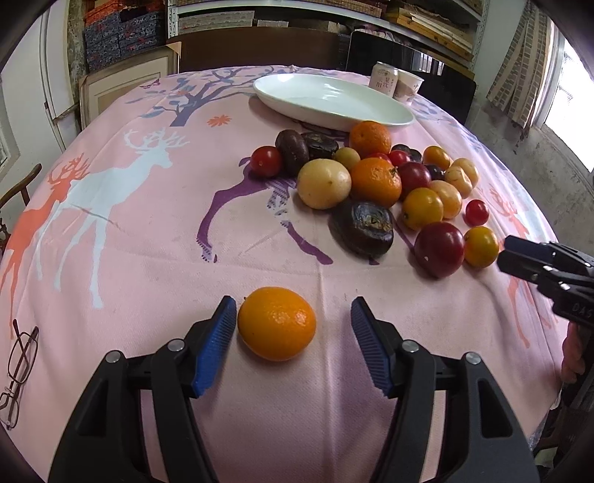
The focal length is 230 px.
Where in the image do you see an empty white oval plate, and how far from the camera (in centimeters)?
(330, 99), 34.2 centimeters

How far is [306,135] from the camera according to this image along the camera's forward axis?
8.26 inches

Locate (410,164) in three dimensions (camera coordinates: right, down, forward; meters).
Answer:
(0.109, -0.075, 0.184)

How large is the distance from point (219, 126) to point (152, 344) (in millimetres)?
250

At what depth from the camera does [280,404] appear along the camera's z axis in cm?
9.4

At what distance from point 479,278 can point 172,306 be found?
238 millimetres

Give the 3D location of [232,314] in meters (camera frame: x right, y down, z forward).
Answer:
(-0.032, 0.036, 0.113)

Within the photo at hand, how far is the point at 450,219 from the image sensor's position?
19.4 centimetres

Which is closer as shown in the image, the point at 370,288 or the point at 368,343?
the point at 368,343

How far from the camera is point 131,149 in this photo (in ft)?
0.661

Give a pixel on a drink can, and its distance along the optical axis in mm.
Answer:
(384,79), 391 mm

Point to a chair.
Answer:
(19, 186)

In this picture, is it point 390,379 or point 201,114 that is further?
point 201,114

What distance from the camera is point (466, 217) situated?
0.655 ft

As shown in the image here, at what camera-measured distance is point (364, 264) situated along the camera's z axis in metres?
0.151

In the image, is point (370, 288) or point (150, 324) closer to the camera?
point (150, 324)

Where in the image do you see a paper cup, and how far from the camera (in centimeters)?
[408, 87], 40.1 centimeters

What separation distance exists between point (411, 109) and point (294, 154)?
429mm

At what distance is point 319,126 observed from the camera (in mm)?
267

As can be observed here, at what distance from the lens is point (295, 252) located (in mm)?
152

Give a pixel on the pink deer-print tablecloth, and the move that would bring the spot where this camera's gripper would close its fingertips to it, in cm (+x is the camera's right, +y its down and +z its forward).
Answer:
(149, 242), offset (-10.2, -3.7, 0.8)

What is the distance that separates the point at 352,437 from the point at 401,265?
0.120 m

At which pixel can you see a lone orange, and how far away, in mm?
(277,323), 93 mm
